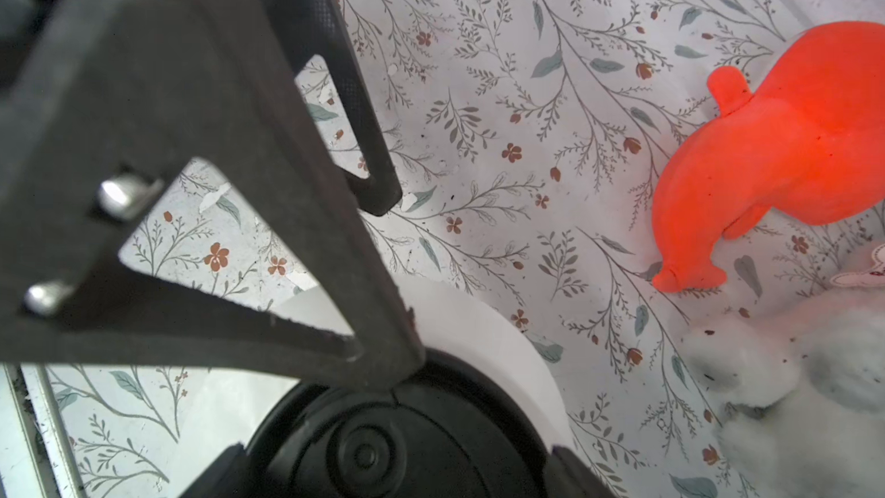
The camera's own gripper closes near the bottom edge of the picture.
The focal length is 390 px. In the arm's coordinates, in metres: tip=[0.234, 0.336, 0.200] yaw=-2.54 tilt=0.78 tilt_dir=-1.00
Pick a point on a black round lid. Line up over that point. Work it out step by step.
Black round lid: pixel (364, 457)
Where the gripper would land: (400, 472)
Error right in the picture ≈ -0.009 m
Error up in the picture ≈ 0.005 m
Picture right, in the arm's axes = (cos(yaw), sin(yaw)) = (cos(-2.54), sin(-2.54)) = (-0.824, -0.566)
Picture up, in the arm's axes = (-sin(yaw), cos(yaw)) = (0.566, -0.824)
Move = error right × picture right + error up × picture up = -0.009 × (-0.824, -0.566) + 0.005 × (0.566, -0.824) = (0.010, 0.001) m
New position = tip + move = (0.234, 0.336) + (0.010, 0.001) = (0.244, 0.337) m
Distance to move = √(0.010² + 0.001²) = 0.010 m
Lined up before the move (within 0.02 m)? 0.010 < 0.02, so yes
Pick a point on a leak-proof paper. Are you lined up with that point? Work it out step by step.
Leak-proof paper: pixel (477, 332)
Where the gripper would land: (400, 472)
Error right in the picture ≈ 0.022 m
Error up in the picture ≈ 0.034 m
Picture right, in the arm's axes = (cos(yaw), sin(yaw)) = (cos(-2.54), sin(-2.54)) = (-0.824, -0.566)
Picture up, in the arm's axes = (-sin(yaw), cos(yaw)) = (0.566, -0.824)
Move = error right × picture right + error up × picture up = 0.022 × (-0.824, -0.566) + 0.034 × (0.566, -0.824) = (0.001, -0.040) m
New position = tip + move = (0.234, 0.336) + (0.001, -0.040) = (0.235, 0.296) m
Distance to move = √(0.001² + (-0.040)²) = 0.040 m
Lined up (within 0.02 m)? 0.040 ≥ 0.02, so no
